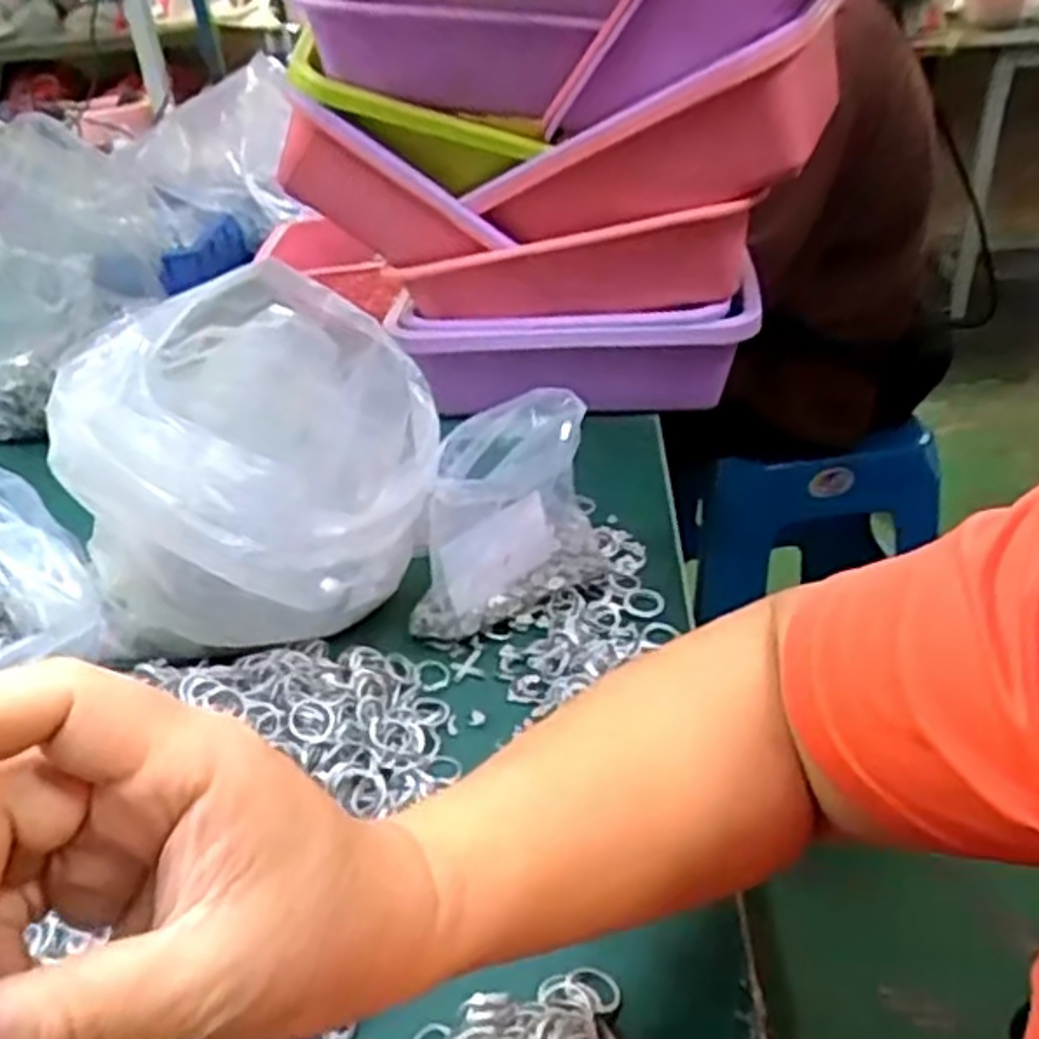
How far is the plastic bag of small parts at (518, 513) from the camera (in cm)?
57.8
